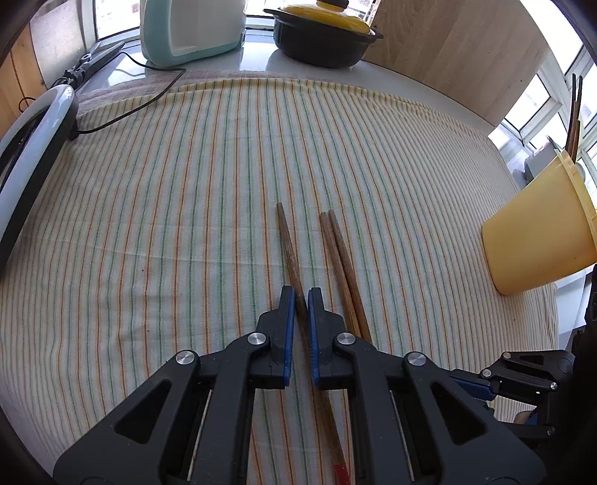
Please estimate how far the point at [186, 80] lies from the point at [283, 167].
1: 5.8 cm
2: 17.5 cm
3: 10.0 cm
4: 3.3 cm
2
Find the distance between the point at [186, 80] and the camera.
1: 3.4 cm
2: 19.6 cm
3: 10.9 cm
4: 6.0 cm
2
The point at [421, 113] is how far from the point at [458, 172]?
1: 5.5 cm
2: 7.8 cm
3: 3.9 cm
4: 11.1 cm
4
Give the depth of the point at [283, 167] relative to the camera.
1: 10.4 cm
2: 16.8 cm
2
I'm checking: the point at [245, 178] further than 9 cm from the camera?
1: Yes
2: No
1
What's the range from the camera to the point at [476, 249]?
1: 10.8 cm
2: 6.2 cm
3: 18.8 cm
3
Any idea how far the point at [245, 178] is from the point at [476, 249]?
1: 23.1 cm
2: 48.1 cm
3: 100.2 cm
1
the point at [421, 113] vs the point at [458, 172], which is further away
1: the point at [458, 172]
2: the point at [421, 113]
2
